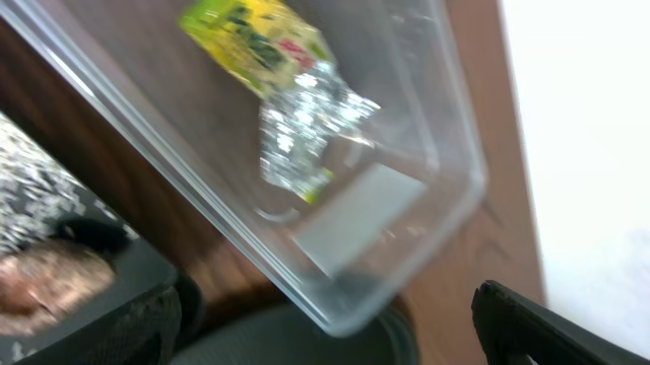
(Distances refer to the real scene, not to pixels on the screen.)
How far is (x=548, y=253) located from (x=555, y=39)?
333 millimetres

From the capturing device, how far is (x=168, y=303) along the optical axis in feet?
0.29

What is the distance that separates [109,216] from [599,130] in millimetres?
407

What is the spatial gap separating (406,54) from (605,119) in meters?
0.20

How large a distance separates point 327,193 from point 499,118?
225mm

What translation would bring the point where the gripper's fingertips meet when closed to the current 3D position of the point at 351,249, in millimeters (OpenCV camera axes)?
(17, 9, 116)

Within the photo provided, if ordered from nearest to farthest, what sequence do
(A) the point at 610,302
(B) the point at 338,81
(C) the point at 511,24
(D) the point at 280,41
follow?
(D) the point at 280,41 → (B) the point at 338,81 → (C) the point at 511,24 → (A) the point at 610,302

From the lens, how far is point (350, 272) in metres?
0.20

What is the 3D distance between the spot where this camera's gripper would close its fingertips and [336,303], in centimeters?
8.9

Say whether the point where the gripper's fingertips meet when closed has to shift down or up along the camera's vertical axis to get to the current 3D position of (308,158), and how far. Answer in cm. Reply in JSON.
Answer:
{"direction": "up", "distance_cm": 5.1}

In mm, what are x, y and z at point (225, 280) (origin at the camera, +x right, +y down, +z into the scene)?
(-76, 73, 245)

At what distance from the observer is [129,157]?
0.617ft

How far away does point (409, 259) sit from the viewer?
0.19m

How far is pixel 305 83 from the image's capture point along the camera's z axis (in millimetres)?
213

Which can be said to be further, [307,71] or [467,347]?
[467,347]

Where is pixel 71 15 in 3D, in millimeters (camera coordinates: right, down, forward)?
(-123, -81, 157)

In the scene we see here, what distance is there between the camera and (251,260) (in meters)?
0.25

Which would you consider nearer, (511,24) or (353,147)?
(353,147)

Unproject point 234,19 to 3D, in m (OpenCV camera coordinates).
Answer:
(-0.053, -0.092, 0.185)

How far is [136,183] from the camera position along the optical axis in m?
0.19

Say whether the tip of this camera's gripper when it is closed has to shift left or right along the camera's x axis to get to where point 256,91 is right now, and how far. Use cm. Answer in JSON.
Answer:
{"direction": "left", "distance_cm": 4.3}

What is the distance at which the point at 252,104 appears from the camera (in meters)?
0.21

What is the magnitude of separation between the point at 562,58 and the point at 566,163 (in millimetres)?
126

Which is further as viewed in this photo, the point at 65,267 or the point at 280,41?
the point at 280,41

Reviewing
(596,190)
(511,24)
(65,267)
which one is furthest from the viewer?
(596,190)

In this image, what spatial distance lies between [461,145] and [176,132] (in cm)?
17.3

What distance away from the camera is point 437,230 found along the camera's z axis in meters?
0.20
